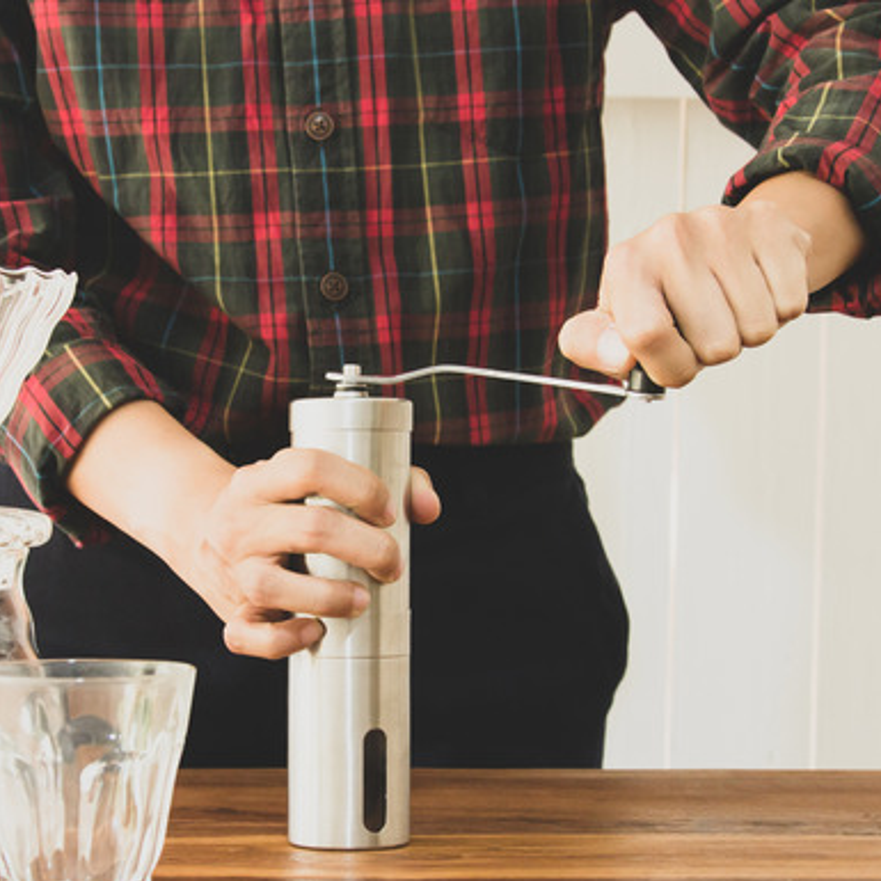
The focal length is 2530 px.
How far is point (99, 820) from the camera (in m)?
0.882
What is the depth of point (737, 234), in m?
1.057
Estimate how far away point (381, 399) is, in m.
1.007
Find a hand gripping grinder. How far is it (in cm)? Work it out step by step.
Position in the image: (355, 655)
Edges: (351, 847), (355, 367)
Span in pixels = √((355 - 351)² + (847 - 367)²) = 480 px
True span ≈ 19.3 cm
Depth = focal length × true span / span in pixels = 2530 × 19.3 / 480 = 101.7 cm
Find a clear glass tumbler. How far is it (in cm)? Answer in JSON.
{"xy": [76, 781], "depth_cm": 87.9}
